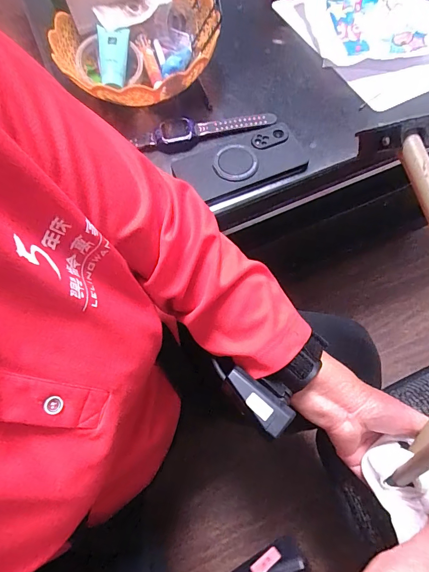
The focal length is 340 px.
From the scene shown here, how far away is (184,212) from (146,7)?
1.304 feet

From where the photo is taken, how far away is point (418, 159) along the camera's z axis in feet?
0.684

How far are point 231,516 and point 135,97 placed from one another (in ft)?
2.429

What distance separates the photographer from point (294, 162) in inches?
17.20

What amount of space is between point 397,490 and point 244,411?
6.04 inches

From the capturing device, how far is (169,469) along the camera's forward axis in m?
0.715

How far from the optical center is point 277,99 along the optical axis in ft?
1.623

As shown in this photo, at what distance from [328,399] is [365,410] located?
35 millimetres

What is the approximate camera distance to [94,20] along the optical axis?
1.592 ft

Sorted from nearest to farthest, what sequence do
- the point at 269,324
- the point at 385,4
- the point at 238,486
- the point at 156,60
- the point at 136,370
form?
the point at 136,370, the point at 269,324, the point at 156,60, the point at 385,4, the point at 238,486

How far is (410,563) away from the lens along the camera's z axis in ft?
0.741

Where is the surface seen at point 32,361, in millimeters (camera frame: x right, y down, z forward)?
(-111, 46, 205)

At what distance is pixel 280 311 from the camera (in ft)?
1.021

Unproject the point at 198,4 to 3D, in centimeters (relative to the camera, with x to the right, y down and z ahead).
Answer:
(-2.2, -39.7, 50.4)

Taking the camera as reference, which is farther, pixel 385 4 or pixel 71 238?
pixel 385 4

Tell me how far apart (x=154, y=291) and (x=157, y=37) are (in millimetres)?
426

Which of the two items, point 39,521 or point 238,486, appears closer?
point 39,521

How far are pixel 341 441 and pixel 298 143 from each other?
356 millimetres

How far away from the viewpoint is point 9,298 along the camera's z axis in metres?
0.191

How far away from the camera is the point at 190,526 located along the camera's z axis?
0.649 metres

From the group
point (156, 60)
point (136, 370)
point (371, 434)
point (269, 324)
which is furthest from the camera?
point (156, 60)

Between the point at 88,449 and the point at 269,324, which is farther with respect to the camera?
the point at 269,324

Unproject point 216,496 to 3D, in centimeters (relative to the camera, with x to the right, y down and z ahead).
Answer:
(0.5, 43.5, 67.9)
